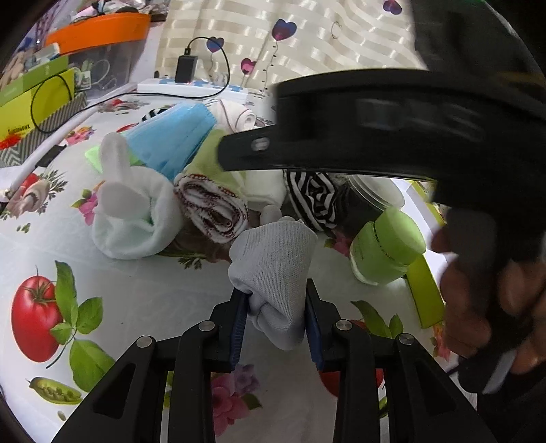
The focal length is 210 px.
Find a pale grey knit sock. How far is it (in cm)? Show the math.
Pixel: (273, 269)
Opposite edges: (228, 270), (306, 281)
Size in pixels = sqrt((306 - 228)**2 + (281 - 270)**2) = 79 px
Actual size ~ 3.9 cm
Depth = focal length * actual size / size in pixels = 210 * 3.9 / 79 = 10.4 cm
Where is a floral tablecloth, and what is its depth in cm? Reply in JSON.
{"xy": [143, 289], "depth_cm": 11.6}
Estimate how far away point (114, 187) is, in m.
0.09
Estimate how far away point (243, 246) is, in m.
0.11
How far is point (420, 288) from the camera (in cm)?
18.0
